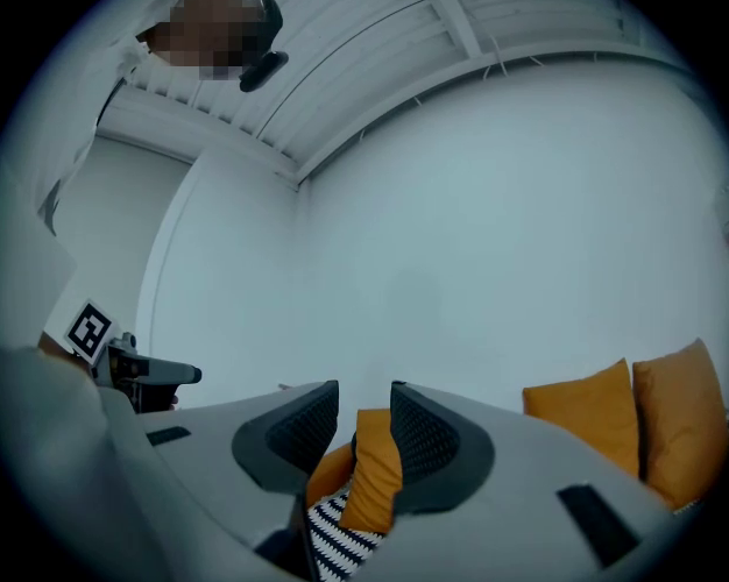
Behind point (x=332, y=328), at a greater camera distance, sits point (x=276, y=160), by 35.3 cm.
